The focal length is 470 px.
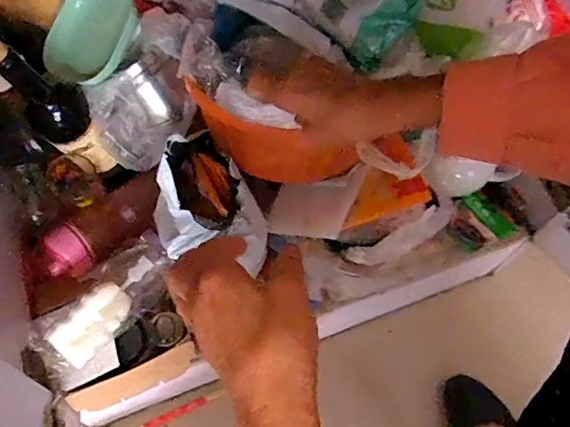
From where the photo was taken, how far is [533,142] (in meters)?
0.342

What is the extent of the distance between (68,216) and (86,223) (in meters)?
0.024

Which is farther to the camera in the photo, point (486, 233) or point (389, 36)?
point (486, 233)

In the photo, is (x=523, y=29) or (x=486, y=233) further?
(x=486, y=233)

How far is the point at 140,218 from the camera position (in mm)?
623

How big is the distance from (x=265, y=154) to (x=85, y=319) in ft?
0.898

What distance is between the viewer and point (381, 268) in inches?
23.94

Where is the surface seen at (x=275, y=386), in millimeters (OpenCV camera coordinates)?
(-5, 80, 221)

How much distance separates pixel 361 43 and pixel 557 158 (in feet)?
0.819

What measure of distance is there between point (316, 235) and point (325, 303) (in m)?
0.109

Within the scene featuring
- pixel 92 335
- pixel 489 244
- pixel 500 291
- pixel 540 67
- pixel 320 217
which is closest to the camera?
pixel 540 67

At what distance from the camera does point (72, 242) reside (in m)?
0.574

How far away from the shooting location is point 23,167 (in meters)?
0.567

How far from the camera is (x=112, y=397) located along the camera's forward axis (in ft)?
2.581

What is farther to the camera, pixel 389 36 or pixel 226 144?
pixel 226 144

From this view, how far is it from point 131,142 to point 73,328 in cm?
23.5

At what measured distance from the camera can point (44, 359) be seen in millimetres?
470

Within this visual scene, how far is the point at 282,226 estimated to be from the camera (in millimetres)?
574

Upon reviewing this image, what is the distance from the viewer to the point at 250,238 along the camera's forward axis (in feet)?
1.720

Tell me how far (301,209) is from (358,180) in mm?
75

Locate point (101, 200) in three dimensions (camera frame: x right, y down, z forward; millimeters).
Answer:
(-241, -18, 608)

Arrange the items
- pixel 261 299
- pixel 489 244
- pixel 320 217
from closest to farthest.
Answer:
pixel 261 299 → pixel 320 217 → pixel 489 244

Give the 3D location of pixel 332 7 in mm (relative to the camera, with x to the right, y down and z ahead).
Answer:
(50, -220, 513)
